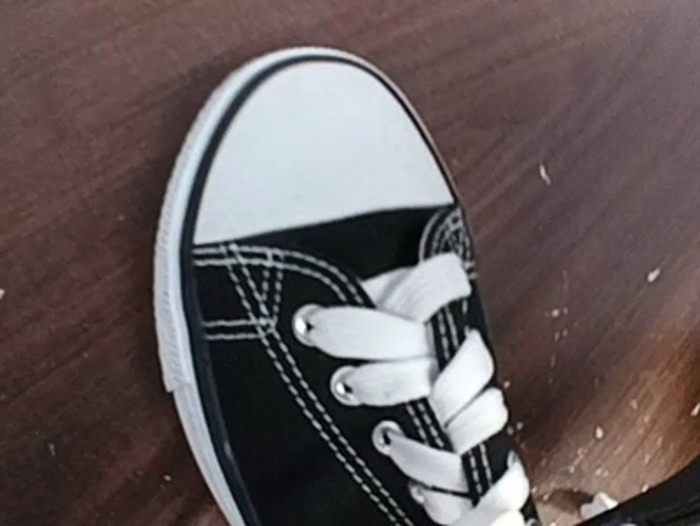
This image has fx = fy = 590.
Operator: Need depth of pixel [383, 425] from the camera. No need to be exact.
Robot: ~14 centimetres
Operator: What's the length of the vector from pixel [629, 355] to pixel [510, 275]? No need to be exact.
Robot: ~7 centimetres
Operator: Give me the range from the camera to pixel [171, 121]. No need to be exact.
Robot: ~18 centimetres
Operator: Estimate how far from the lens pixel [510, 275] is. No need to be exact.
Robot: ~21 centimetres
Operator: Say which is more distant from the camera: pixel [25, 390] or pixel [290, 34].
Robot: Pixel [290, 34]
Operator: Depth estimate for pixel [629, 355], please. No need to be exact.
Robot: ~22 centimetres
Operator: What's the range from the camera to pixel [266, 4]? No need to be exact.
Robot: ~20 centimetres
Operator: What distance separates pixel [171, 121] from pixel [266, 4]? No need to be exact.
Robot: ~6 centimetres
